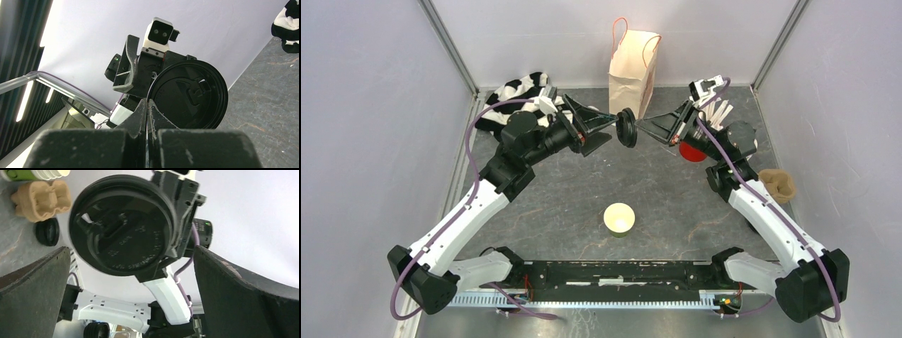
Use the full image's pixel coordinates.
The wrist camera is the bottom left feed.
(1) Find the distance between the cardboard carrier near column 41, row 198 and the camera. No need to be exact.
Solution: 62 centimeters
(2) Let me know the depth of the lid near column 123, row 226. No need to be exact.
Solution: 17 centimeters
(3) Give your best guess for how wide the cardboard carrier near column 41, row 198 is. No need to be exact.
Solution: 10 centimeters
(4) Measure how far the lid near column 123, row 226 and the cardboard carrier near column 41, row 198 are from each other. No need to be exact.
Solution: 52 centimeters
